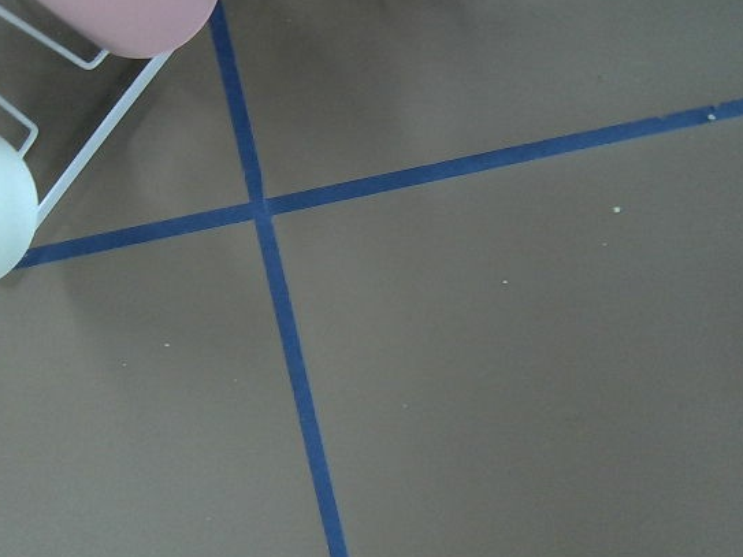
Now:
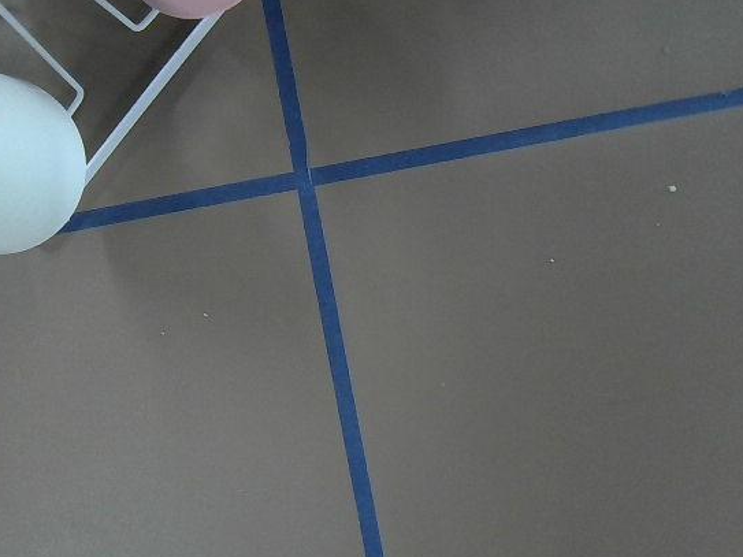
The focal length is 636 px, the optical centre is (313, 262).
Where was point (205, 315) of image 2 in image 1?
[166, 346]
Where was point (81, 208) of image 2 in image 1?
[37, 243]
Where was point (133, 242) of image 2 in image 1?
[91, 277]
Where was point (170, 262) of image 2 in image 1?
[129, 295]
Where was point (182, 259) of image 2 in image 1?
[141, 291]
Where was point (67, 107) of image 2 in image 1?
[19, 147]
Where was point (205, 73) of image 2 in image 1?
[160, 108]
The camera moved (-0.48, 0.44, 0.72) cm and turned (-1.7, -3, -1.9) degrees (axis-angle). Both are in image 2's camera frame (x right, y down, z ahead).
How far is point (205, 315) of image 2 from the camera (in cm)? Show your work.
Same point in image 1: (166, 346)
Lens distortion: small
With the camera's turn undone = (166, 346) rotated by (1.7, 3, 1.9) degrees = (199, 322)
Parallax in y = 322 − 315 = 7 px, too small to triangulate
Estimated depth ≈ 34.9 cm
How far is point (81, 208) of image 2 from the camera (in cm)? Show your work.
Same point in image 1: (37, 243)
Lens distortion: small
With the camera's turn undone = (37, 243) rotated by (1.7, 3, 1.9) degrees = (76, 216)
Parallax in y = 216 − 208 = 8 px, too small to triangulate
Estimated depth ≈ 35.0 cm
